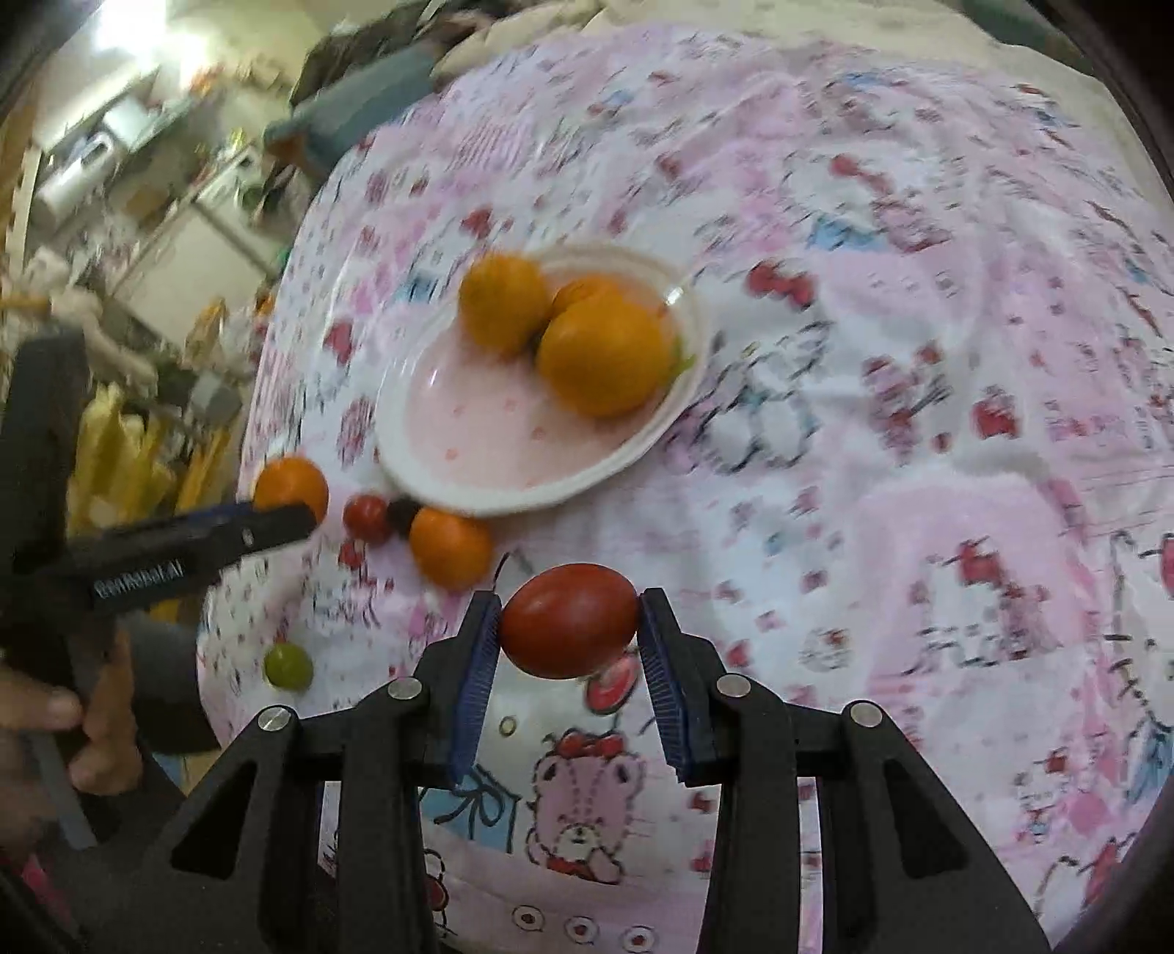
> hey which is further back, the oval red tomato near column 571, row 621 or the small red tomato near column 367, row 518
The small red tomato
